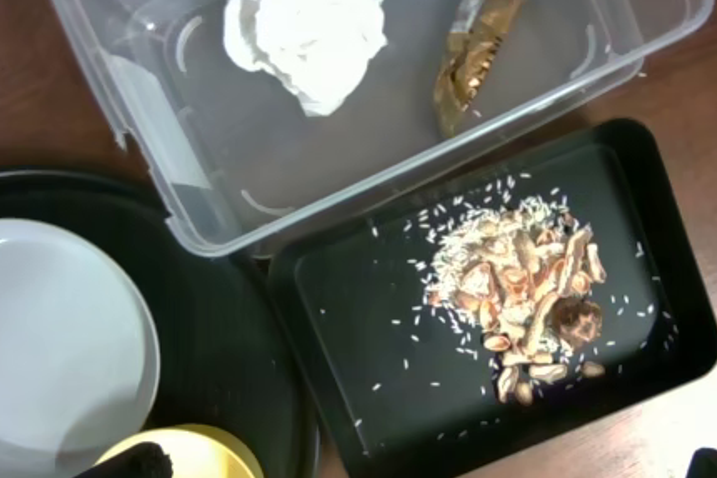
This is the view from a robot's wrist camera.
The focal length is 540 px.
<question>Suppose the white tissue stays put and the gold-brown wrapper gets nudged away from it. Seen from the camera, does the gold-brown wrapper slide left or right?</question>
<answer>Right</answer>
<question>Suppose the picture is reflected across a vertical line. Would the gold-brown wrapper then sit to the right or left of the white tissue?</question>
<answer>Left</answer>
